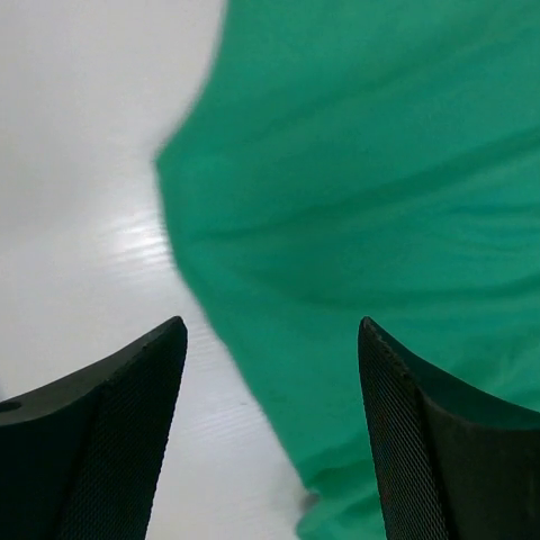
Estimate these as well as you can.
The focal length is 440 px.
What direction, left or right, puts the gripper in line with the green cloth seen at 425,168?
right
How far forward along the gripper's axis does the green cloth seen at 425,168 sit relative to the gripper's fingertips (mm)?
138 mm
